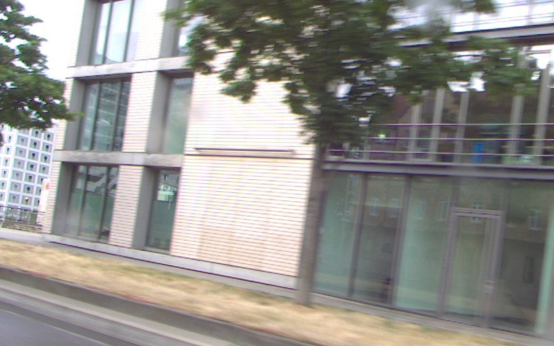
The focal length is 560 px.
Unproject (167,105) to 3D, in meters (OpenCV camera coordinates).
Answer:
(-4.25, -2.48, 24.00)

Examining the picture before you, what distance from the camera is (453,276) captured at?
1724cm

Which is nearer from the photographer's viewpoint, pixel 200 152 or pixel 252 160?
pixel 252 160

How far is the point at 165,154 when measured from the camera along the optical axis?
2344 centimetres

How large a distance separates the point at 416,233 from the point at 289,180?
458 cm

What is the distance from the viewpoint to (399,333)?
9.04 m

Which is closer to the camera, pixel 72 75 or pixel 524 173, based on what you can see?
pixel 524 173

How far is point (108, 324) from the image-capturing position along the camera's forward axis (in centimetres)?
756

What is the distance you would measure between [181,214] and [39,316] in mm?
13162

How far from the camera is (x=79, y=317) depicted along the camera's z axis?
801 cm

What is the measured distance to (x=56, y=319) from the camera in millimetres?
8257

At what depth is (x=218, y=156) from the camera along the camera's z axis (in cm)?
2094

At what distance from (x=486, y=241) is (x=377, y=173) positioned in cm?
427

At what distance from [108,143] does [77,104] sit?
201 centimetres

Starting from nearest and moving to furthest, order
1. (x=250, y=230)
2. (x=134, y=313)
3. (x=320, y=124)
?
(x=134, y=313)
(x=320, y=124)
(x=250, y=230)

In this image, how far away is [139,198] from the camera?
23410 mm

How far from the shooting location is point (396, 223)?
65.2 feet

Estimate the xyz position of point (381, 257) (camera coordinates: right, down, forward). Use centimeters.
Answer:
(368, 286, 1947)

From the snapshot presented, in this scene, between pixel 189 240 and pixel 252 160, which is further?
pixel 189 240

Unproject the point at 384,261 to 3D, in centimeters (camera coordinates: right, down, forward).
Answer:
(381, 301, 1957)

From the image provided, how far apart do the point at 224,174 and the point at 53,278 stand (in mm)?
11110

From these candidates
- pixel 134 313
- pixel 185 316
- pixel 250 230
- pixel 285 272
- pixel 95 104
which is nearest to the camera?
pixel 185 316

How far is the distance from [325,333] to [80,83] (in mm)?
23516
